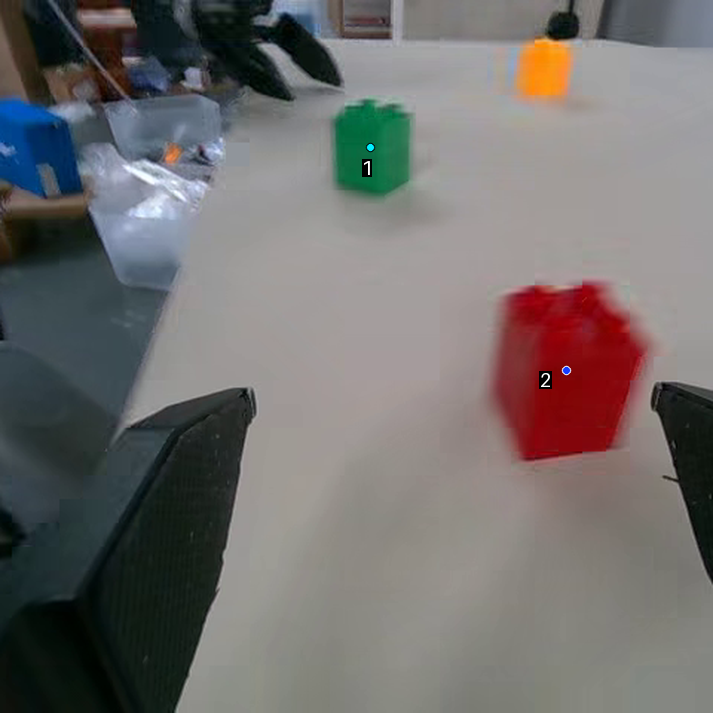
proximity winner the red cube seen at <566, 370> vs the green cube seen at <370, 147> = The red cube.
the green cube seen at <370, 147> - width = 4.2 cm.
